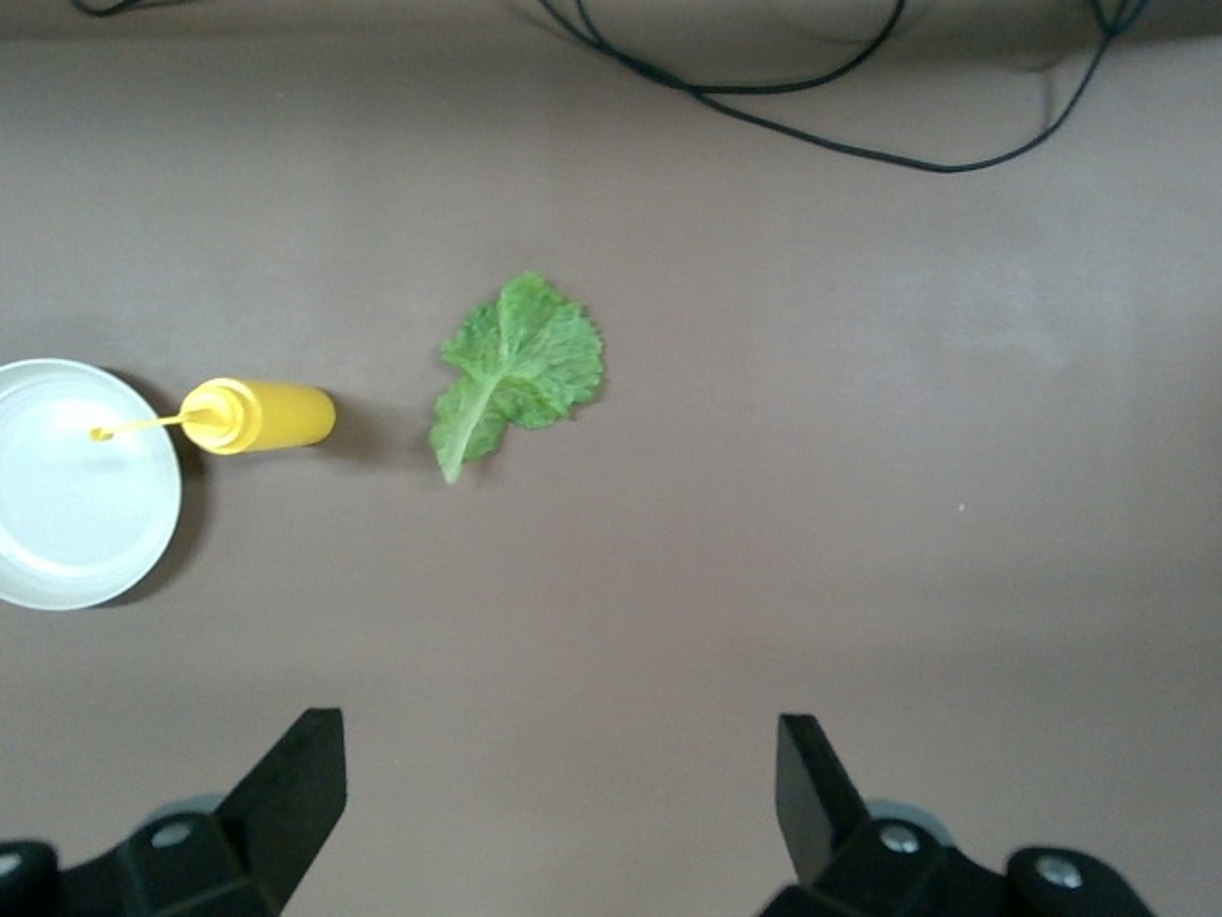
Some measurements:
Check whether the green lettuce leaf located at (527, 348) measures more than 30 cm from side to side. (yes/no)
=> No.
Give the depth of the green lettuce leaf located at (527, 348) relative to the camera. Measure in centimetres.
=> 58.3 cm.
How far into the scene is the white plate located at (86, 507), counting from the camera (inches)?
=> 23.5 in.
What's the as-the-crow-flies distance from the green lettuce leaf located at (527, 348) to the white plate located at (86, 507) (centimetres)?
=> 38.3 cm.
